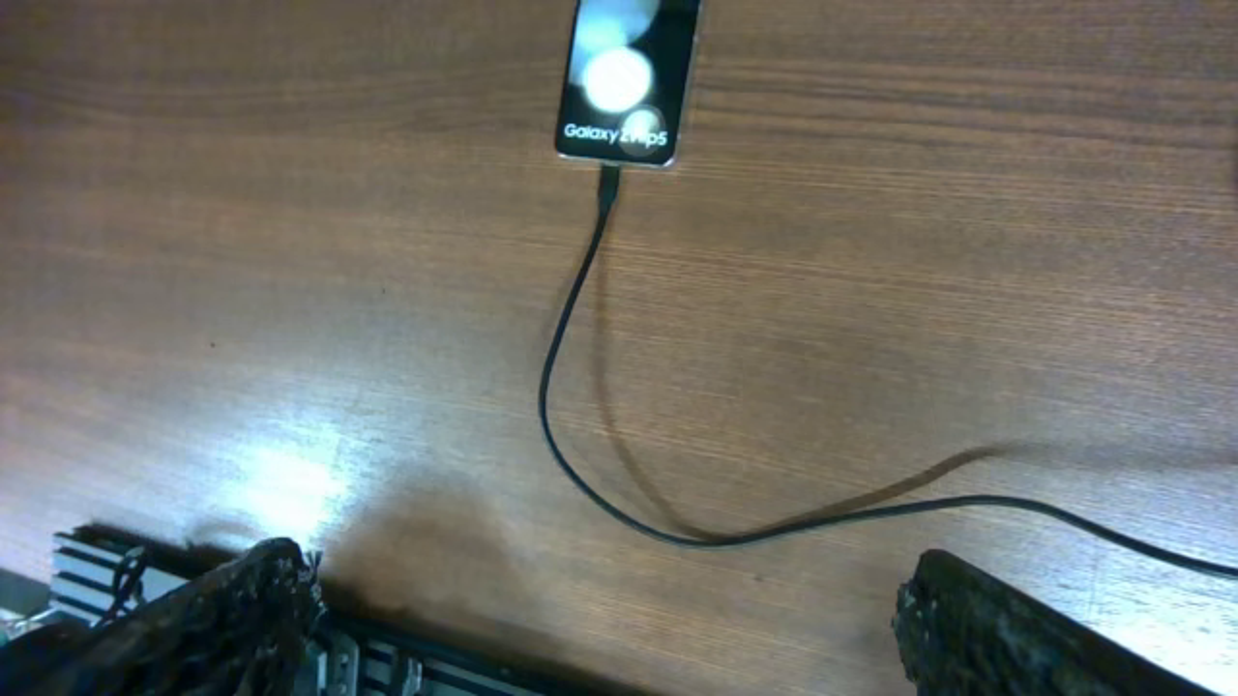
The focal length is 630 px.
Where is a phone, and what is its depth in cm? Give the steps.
Location: (633, 35)
Endpoints: (567, 68), (686, 86)
Span in the image = sqrt((686 - 567)^2 + (86 - 68)^2) = 120 px
Actual span ≈ 6.9 cm
Distance = focal length * actual span / span in the image = 630 * 6.9 / 120 = 36.2 cm
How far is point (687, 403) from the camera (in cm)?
34.3
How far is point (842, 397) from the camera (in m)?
0.318
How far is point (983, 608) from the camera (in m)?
0.077
